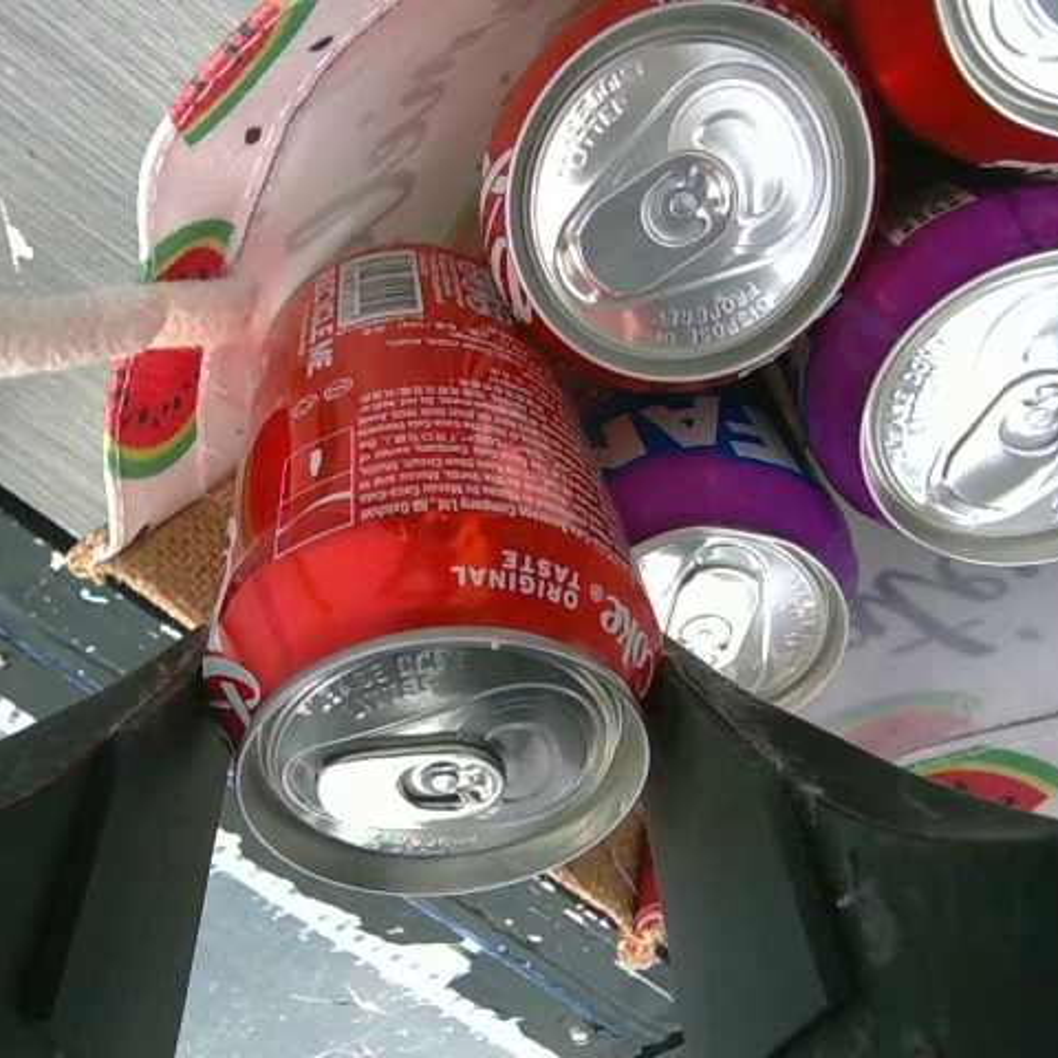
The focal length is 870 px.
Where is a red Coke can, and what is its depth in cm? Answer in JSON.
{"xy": [679, 188], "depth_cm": 12.9}
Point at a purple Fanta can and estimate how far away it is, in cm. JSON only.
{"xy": [977, 384], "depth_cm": 13.5}
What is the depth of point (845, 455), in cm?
15.0
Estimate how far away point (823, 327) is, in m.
0.15
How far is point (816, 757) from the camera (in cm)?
8.7
